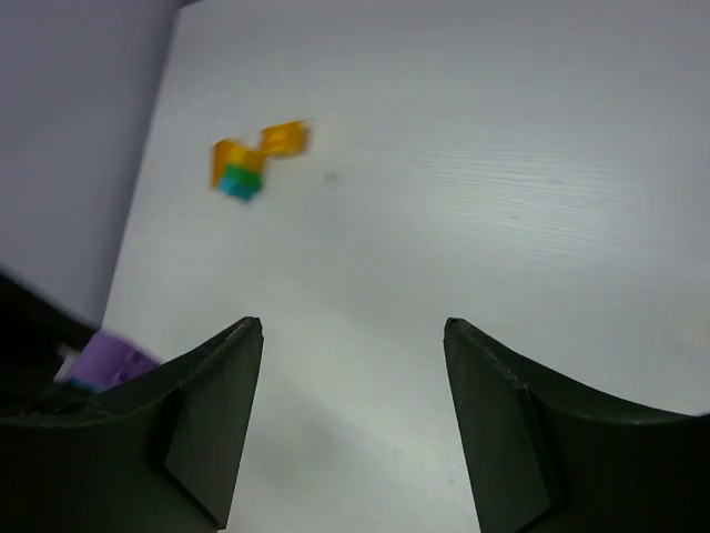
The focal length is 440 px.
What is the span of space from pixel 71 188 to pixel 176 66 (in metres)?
0.277

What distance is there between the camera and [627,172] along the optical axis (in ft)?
0.928

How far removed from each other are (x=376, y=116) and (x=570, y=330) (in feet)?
0.873

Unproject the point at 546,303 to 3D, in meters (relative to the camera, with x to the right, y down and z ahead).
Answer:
(0.136, 0.027, 0.304)

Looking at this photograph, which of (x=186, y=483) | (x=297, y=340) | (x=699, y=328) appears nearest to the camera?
(x=186, y=483)

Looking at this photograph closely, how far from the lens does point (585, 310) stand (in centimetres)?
28.8

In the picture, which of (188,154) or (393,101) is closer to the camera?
(393,101)

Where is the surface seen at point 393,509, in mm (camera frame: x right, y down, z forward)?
(35, 202, 359)

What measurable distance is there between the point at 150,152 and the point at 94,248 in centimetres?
20.4

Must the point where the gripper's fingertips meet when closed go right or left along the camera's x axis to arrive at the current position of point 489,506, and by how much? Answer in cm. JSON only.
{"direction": "right", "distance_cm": 3.2}

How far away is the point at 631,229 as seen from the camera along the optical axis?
0.277m

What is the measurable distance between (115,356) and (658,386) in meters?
0.334

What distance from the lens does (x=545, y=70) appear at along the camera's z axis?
0.328 m

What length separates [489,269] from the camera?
0.334m

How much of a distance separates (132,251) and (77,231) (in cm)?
11.2

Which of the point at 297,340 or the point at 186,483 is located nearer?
the point at 186,483

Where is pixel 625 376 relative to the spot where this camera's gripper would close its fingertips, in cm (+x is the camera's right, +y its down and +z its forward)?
(17.0, 4.9, 11.9)

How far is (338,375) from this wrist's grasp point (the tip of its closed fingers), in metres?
0.280

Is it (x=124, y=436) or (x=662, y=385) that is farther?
(x=662, y=385)

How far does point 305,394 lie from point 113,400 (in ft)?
1.236

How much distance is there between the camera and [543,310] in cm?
30.5

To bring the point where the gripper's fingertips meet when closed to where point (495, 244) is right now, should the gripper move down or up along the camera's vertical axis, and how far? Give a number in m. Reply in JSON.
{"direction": "up", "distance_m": 0.036}

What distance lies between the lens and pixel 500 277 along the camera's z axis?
0.328m

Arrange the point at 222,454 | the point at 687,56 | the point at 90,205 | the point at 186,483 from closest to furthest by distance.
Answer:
the point at 186,483
the point at 222,454
the point at 687,56
the point at 90,205

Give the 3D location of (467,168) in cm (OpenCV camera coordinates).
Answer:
(9.6, -7.9, 35.9)

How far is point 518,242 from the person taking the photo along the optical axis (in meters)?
0.323

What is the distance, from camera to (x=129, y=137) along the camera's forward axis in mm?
790
